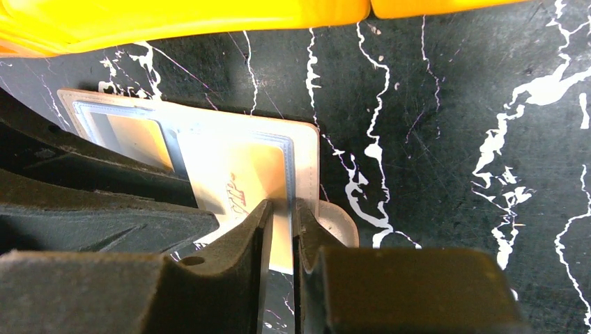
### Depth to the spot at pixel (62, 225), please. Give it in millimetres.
~123 millimetres

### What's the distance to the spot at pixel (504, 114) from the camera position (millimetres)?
~96 millimetres

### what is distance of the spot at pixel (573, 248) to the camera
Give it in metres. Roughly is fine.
~0.11 metres

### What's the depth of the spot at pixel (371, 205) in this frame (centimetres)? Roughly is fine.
~14 centimetres

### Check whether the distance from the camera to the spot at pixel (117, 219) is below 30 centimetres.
yes

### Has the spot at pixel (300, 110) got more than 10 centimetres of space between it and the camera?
yes

